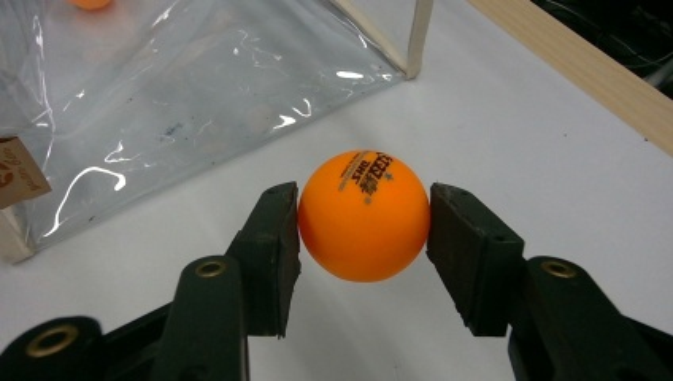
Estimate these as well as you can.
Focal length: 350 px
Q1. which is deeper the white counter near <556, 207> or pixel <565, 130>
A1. pixel <565, 130>

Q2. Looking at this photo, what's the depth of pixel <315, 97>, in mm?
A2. 223 millimeters

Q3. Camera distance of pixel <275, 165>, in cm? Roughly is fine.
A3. 19 centimeters

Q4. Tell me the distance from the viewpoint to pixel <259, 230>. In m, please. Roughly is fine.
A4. 0.07 meters

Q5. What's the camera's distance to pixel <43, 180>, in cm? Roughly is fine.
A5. 15 centimeters

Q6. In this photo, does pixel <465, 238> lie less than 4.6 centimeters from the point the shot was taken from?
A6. no

